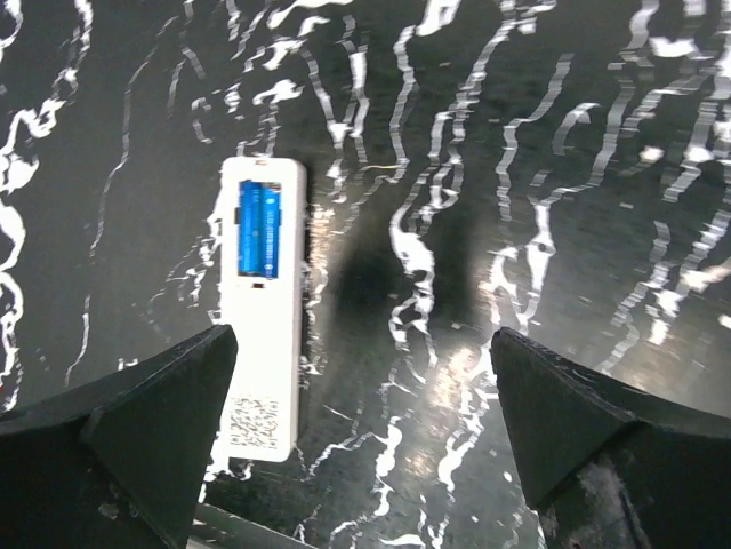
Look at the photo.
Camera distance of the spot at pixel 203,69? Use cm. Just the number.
22.3
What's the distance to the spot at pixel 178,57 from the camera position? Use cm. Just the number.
22.4
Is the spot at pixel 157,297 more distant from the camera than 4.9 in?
yes
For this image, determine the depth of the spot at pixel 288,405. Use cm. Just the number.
22.0
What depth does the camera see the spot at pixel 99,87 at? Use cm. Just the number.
22.9
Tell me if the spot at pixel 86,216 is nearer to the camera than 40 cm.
yes
